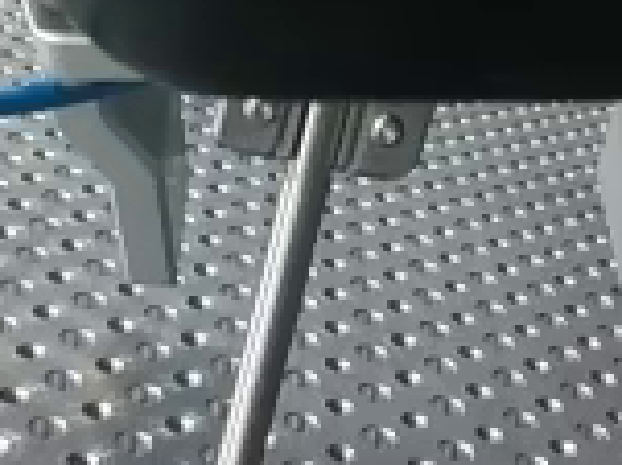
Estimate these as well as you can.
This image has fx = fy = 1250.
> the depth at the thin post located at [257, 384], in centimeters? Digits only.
21.0
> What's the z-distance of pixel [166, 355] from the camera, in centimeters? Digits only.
33.0
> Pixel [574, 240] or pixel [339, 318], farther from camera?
pixel [574, 240]
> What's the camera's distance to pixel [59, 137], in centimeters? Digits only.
43.9
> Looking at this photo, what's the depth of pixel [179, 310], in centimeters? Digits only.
34.8
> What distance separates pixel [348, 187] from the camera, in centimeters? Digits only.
45.2
